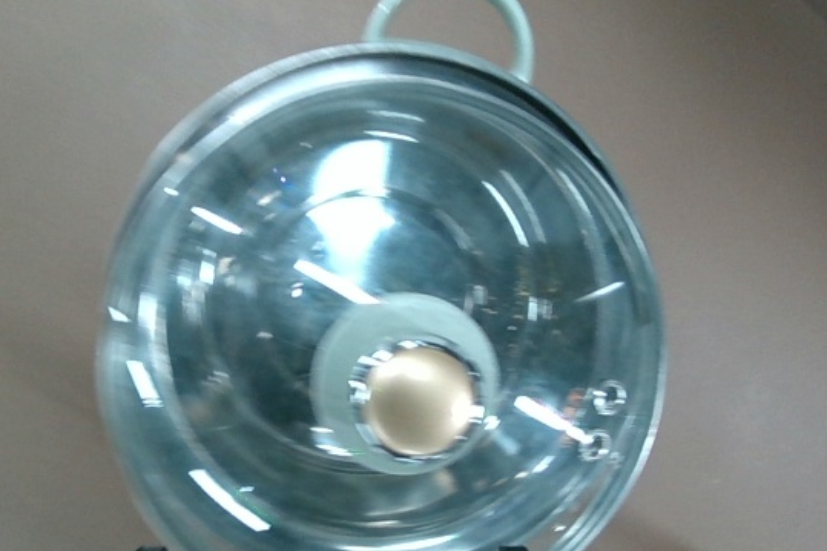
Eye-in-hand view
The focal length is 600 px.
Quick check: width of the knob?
3.6 centimeters
